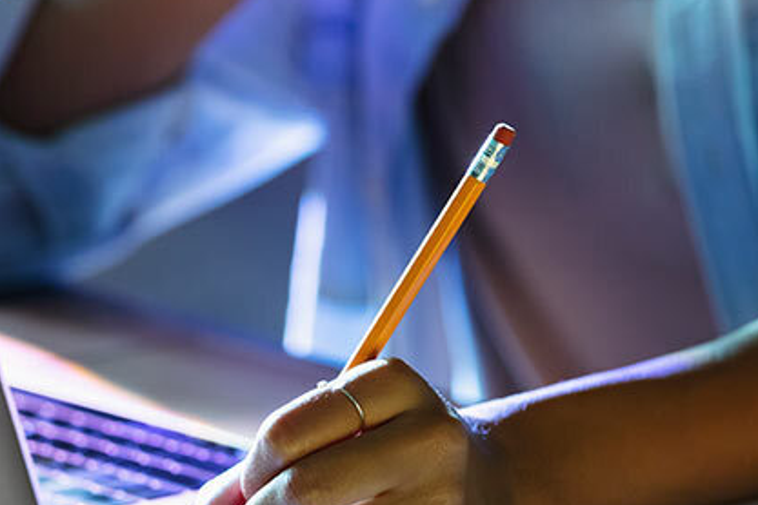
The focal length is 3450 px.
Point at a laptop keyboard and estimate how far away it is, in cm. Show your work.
Position in the image: (111, 456)
Endpoints: (24, 442), (235, 464)
Size in pixels = √((235 - 24)² + (464 - 442)²) = 212 px
Physical size ≈ 7.6 cm
Distance = focal length · physical size / size in pixels = 3450 · 7.6 / 212 = 123.7 cm
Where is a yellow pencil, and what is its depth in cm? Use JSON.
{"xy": [420, 264], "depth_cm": 109.1}
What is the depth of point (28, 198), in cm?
159.4
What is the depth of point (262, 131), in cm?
170.4
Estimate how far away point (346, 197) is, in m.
1.712
